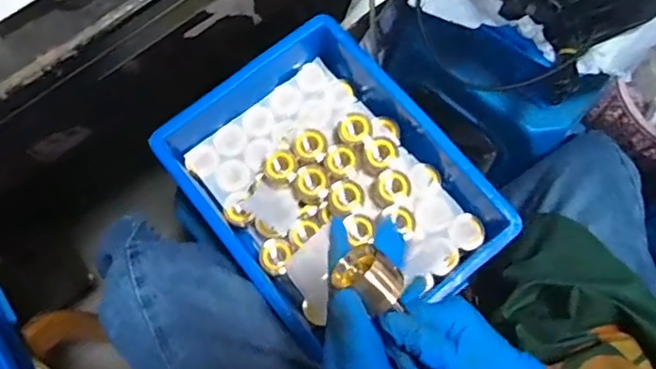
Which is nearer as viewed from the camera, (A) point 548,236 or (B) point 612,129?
(A) point 548,236

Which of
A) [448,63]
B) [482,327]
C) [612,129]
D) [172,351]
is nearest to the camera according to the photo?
[482,327]

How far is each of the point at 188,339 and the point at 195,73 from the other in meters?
0.496

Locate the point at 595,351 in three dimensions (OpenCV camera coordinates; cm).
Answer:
(26.0, 16.3, 52.9)

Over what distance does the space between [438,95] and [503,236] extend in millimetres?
315

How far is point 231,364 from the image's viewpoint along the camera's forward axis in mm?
488

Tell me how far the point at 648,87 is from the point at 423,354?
96.0 cm

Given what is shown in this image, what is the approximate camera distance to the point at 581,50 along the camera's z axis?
624 mm

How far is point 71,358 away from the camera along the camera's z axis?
97.1 cm

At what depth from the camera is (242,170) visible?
0.654m

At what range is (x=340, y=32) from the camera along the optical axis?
639 millimetres

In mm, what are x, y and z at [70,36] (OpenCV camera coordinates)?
(-206, -119, 435)

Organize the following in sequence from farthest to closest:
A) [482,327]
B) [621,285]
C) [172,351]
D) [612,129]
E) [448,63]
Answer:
[612,129] → [448,63] → [621,285] → [172,351] → [482,327]

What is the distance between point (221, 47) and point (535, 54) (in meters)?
0.473

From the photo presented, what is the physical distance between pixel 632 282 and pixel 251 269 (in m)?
0.383

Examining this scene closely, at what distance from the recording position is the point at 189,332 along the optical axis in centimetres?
48.4

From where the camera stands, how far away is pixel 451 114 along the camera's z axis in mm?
830

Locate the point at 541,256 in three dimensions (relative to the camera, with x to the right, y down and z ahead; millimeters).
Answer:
(242, 82, 618)

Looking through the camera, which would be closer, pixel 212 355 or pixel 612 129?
pixel 212 355

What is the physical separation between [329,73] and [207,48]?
26.1cm

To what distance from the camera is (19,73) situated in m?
0.423

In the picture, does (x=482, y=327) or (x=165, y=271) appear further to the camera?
(x=165, y=271)

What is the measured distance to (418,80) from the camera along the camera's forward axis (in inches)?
32.66
